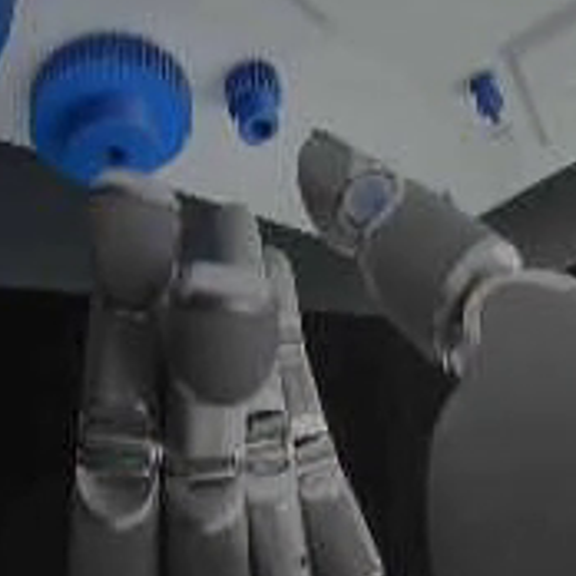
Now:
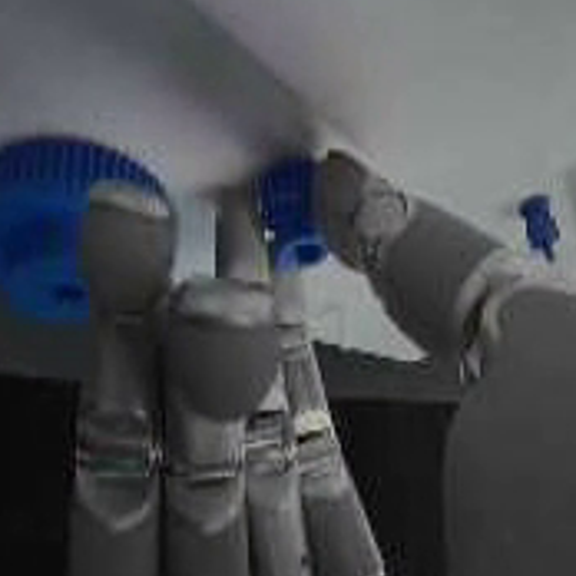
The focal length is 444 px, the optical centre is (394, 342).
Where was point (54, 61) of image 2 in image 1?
out of view
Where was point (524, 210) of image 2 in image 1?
[473, 85]
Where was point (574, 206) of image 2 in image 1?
[517, 82]
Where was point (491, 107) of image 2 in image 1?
out of view
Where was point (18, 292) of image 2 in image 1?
[72, 160]
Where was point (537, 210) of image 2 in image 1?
[485, 85]
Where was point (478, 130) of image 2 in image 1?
[422, 10]
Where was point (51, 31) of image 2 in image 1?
out of view
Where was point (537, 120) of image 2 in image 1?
out of view
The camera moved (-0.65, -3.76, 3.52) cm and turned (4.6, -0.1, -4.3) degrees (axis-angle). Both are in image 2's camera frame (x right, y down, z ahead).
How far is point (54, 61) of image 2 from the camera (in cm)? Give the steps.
Match in image 1: out of view, so can't triangulate
Depth by eye ≈ 6.6 cm
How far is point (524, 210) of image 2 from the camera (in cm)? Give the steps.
Match in image 1: (473, 85)
Lens distortion: too large to triangulate
Depth by eye ≈ 17.2 cm
